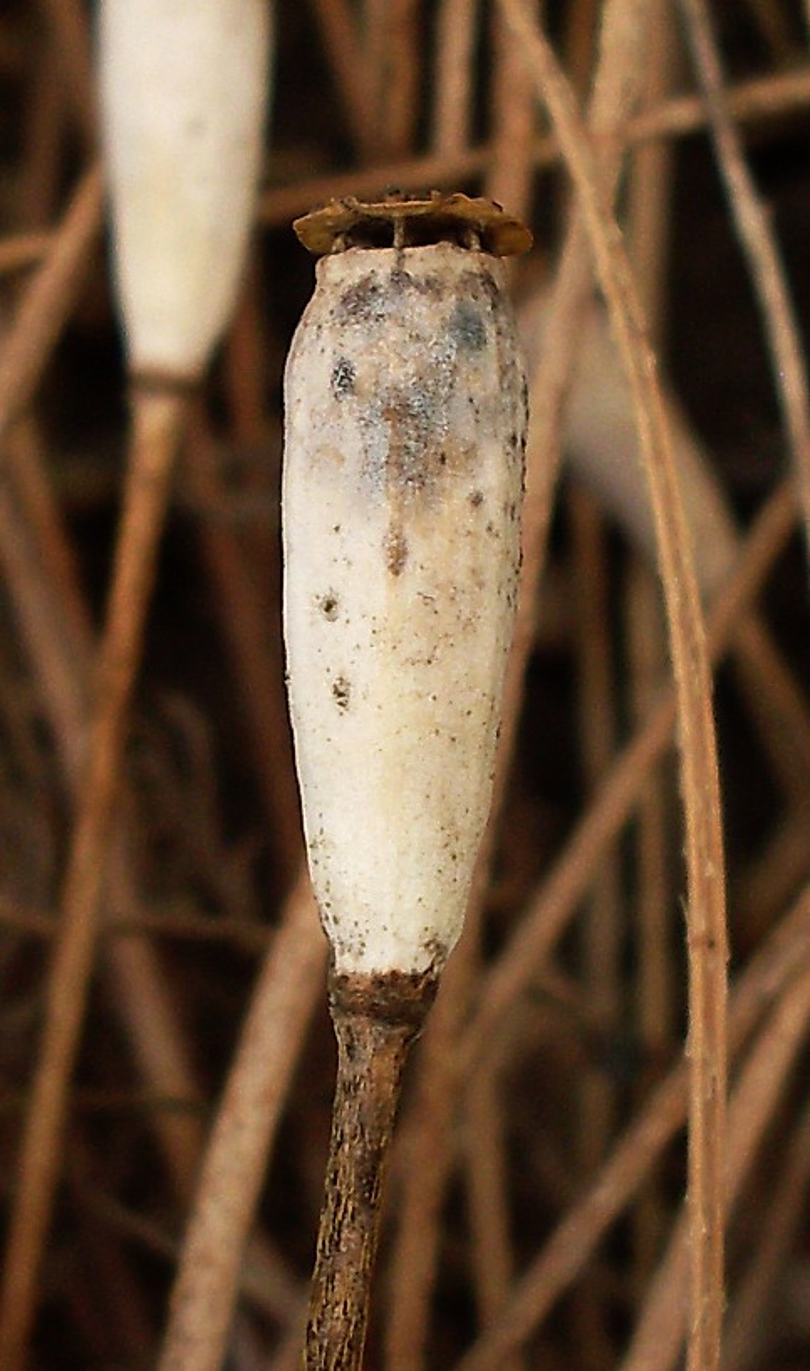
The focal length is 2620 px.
### What's the camera depth reading for the spot at pixel (353, 451)? Report lengths in inches.
2.6

### What is the depth value of the dried seed pod at (398, 563)? Report lengths in inches.
2.6

### What's the camera's distance to the plant stem at (358, 1153)? Report lengths in inches.
2.7

### how far away is the spot at pixel (242, 128) from the camera in this shot
Report lengths in inches.
3.9

### Check if the spot at pixel (389, 689) is closer to camera than the spot at pixel (557, 356).
yes

